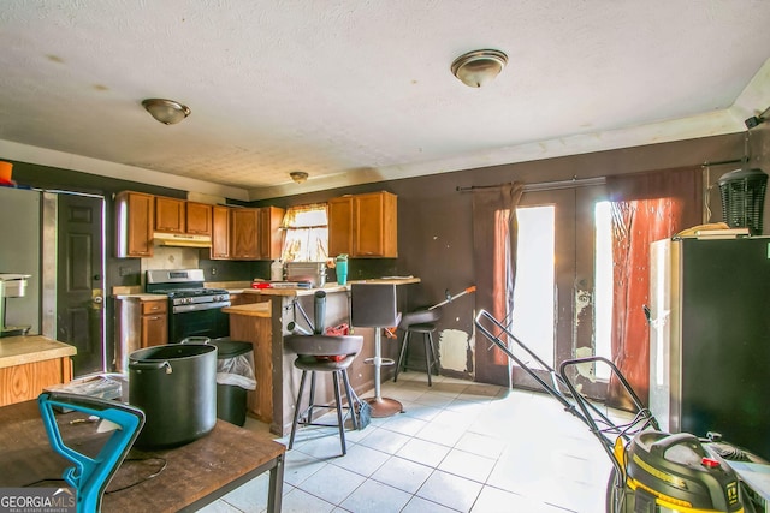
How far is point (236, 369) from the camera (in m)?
2.740
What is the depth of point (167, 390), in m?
0.965
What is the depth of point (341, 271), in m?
3.422
